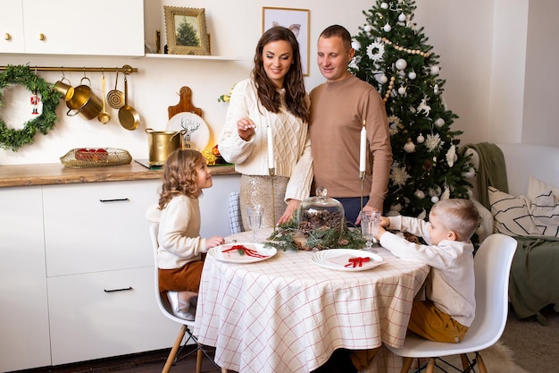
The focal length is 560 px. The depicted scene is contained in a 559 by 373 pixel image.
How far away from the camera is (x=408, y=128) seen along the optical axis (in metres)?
3.23

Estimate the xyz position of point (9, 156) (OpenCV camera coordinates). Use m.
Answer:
(-1.46, -0.16, 3.04)

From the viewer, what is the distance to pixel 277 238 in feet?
6.87

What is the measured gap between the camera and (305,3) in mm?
3525

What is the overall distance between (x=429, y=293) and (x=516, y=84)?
254cm

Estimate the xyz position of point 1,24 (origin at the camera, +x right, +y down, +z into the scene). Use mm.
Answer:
(-1340, -778, 2709)

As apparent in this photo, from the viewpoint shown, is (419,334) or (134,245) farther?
(134,245)

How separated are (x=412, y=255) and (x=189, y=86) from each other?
6.38 feet

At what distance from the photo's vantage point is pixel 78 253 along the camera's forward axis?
267 centimetres

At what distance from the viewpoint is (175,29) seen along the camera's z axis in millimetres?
3172

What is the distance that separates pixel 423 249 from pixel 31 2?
220 centimetres

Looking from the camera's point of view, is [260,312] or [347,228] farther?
[347,228]

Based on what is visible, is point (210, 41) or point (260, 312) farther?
point (210, 41)

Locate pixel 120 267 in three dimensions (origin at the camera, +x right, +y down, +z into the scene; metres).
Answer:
(-0.78, 0.40, 2.74)

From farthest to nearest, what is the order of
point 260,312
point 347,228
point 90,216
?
1. point 90,216
2. point 347,228
3. point 260,312

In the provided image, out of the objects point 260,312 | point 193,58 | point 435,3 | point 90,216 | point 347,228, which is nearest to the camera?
point 260,312

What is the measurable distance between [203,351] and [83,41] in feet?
5.38

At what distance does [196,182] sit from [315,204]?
508 millimetres

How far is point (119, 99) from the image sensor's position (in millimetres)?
3178

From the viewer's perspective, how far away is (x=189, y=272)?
226 centimetres

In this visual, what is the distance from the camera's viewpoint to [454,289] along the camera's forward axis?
195 centimetres

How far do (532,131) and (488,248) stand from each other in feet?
7.35

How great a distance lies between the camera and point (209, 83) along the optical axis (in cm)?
337
